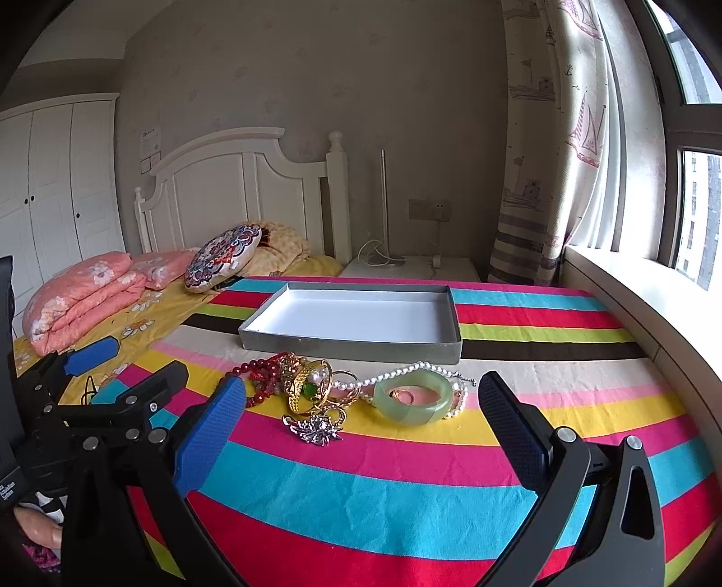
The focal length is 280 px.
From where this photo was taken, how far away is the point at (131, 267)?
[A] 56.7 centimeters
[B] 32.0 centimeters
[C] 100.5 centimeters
[C] 100.5 centimeters
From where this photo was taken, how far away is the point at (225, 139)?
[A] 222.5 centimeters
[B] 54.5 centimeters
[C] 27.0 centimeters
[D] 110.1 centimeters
[D] 110.1 centimeters
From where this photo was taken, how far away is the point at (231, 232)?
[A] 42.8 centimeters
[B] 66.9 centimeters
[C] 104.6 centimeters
[C] 104.6 centimeters
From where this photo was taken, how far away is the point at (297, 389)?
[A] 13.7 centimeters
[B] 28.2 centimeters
[B] 28.2 centimeters
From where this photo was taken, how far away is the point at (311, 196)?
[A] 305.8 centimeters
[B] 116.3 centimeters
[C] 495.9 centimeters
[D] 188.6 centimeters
[B] 116.3 centimeters
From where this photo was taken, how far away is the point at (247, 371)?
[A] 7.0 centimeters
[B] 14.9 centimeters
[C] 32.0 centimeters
[C] 32.0 centimeters
